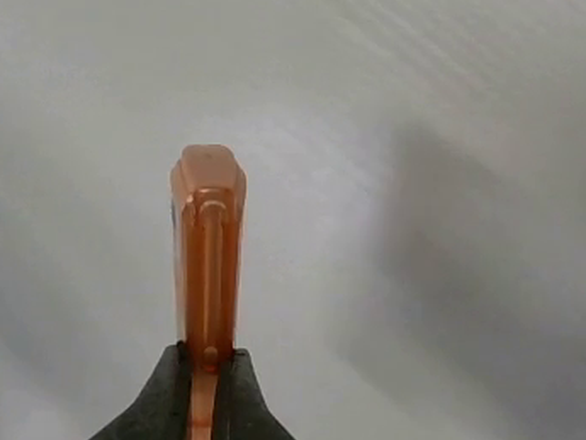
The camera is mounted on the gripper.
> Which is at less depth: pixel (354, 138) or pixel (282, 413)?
pixel (354, 138)
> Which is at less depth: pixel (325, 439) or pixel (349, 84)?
pixel (349, 84)
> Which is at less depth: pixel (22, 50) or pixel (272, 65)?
pixel (272, 65)
